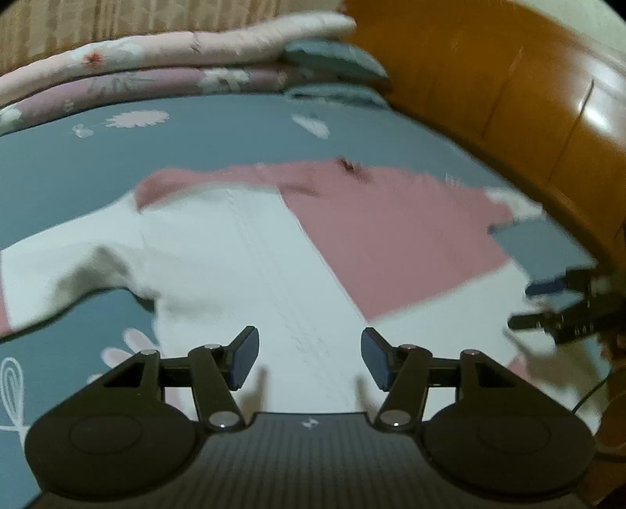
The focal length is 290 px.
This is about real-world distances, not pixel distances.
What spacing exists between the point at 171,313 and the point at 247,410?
0.094m

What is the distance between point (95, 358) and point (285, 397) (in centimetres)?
14.4

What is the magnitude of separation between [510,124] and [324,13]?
0.723 metres

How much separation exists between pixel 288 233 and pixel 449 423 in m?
0.267

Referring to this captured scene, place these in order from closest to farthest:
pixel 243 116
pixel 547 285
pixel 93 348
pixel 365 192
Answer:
pixel 93 348 → pixel 547 285 → pixel 365 192 → pixel 243 116

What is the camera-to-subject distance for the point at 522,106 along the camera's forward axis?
0.599 metres

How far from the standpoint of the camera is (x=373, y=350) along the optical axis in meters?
0.117

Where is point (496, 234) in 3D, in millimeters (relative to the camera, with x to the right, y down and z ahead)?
(330, -52, 439)

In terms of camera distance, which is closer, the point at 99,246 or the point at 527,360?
the point at 99,246

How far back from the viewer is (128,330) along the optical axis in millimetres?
190

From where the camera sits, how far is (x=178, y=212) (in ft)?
0.962

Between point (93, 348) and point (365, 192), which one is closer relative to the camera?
point (93, 348)

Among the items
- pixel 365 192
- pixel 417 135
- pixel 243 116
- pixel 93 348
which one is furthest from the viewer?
pixel 417 135

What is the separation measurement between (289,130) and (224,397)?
1.926 ft

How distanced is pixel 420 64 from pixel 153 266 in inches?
44.46

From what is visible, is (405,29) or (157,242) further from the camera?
(405,29)

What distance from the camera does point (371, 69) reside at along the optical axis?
2.955ft

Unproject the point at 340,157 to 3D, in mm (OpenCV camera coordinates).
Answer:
(54, -187, 488)

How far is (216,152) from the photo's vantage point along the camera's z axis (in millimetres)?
429

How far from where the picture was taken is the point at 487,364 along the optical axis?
0.079 metres

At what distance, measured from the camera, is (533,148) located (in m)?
0.609

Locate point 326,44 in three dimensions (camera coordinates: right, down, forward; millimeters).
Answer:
(58, -741, 780)

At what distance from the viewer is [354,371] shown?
20.4 centimetres
